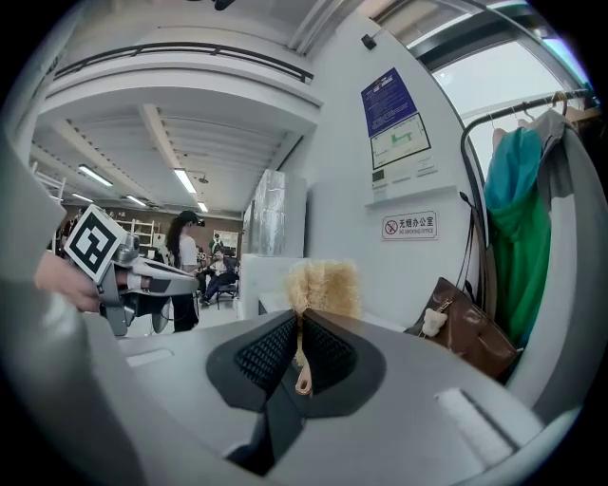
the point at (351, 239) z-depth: 32 inches
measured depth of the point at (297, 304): 4 inches
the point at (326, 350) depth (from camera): 3 inches
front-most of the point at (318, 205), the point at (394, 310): the point at (394, 310)
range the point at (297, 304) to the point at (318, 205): 43 inches
